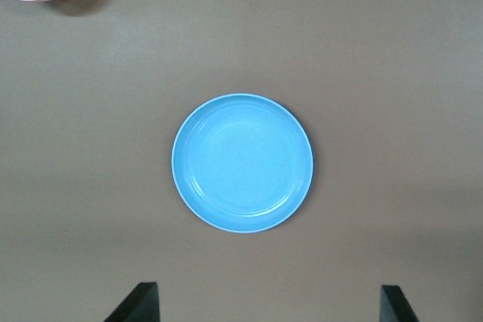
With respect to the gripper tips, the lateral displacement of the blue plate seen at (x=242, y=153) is 7 cm to the left.
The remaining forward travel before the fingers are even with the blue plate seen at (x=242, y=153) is 39 cm.
